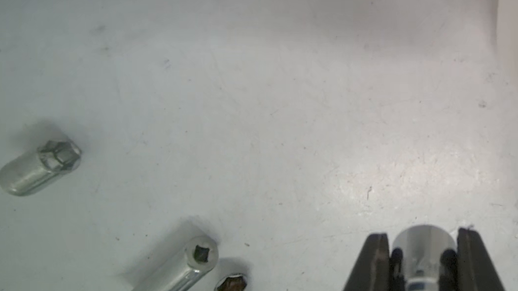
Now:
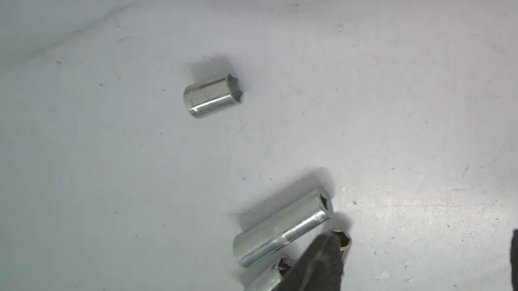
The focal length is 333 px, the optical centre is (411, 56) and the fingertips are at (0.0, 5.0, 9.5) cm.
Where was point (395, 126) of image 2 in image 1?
[268, 158]
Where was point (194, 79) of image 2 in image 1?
[22, 151]
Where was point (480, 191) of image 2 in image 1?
[393, 210]
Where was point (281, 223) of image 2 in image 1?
[155, 284]
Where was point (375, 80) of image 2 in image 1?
[229, 112]
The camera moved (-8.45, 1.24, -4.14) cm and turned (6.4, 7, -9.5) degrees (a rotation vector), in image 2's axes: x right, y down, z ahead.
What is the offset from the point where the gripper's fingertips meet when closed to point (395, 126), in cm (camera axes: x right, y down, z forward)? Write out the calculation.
In image 1: (268, 158)
Lens distortion: small
Corrected for the turn = (268, 158) rotated by (-6.4, -7, 9.5) degrees = (190, 177)
Parallax in x = 190 − 395 = -205 px
Pixels from centre = 190 − 411 = -221 px
Depth = (focal length × move right − pixels from centre × move ahead) ÷ parallax = (333 × (-8.45) − (-221) × (-4.14)) ÷ (-205) = (-2813.85 − 914.94) ÷ (-205) = -3728.79 ÷ (-205) = 18.2 cm
Right of the camera ≈ -0.9 cm
Down from the camera ≈ 3.6 cm
From the fingertips = (right, down, depth) − fingertips = (-0.9, 3.6, 18.2) − (0.0, 5.0, 9.5) = (-0.9, -1.4, 8.7) cm
Would closing now pinch that exact spot? no
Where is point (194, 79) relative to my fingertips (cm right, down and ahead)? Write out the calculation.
In image 1: (22, 151)
Lens distortion: small
Corrected for the turn = (22, 151) rotated by (-6.4, -7, 9.5) degrees = (-124, 129)
Parallax in x = -124 − 194 = -318 px
Pixels from centre = -124 − 411 = -535 px
Depth = (focal length × move right − pixels from centre × move ahead) ÷ parallax = (333 × (-8.45) − (-535) × (-4.14)) ÷ (-318) = (-2813.85 − 2214.9) ÷ (-318) = -5028.75 ÷ (-318) = 15.8 cm
Right of the camera = (x − centre x) × depth ÷ focal length = (194 − 411) × 15.8 ÷ 333 = -10.3 cm
Down from the camera = (y − centre y) × depth ÷ focal length = (79 − 56) × 15.8 ÷ 333 = 1.1 cm
From the fingertips = (right, down, depth) − fingertips = (-10.3, 1.1, 15.8) − (0.0, 5.0, 9.5) = (-10.3, -3.9, 6.3) cm
Would closing now pinch that exact spot? no
